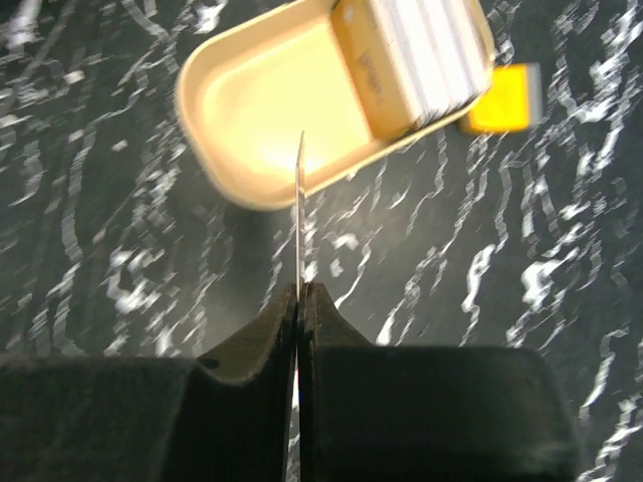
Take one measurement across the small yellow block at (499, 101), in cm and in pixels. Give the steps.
Real span ≈ 4.5 cm
Endpoints: (497, 67), (502, 133)
Span in pixels = √((502 - 497)² + (133 - 67)²) = 66 px
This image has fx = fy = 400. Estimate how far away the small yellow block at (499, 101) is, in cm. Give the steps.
Distance = focal length · real span / span in pixels = 400 · 4.5 / 66 = 27.3 cm
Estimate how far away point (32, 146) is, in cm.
24.8
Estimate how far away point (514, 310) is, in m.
0.314
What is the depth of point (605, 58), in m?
0.302
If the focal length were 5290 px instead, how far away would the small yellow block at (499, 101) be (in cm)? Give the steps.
Distance = focal length · real span / span in pixels = 5290 · 4.5 / 66 = 360.7 cm
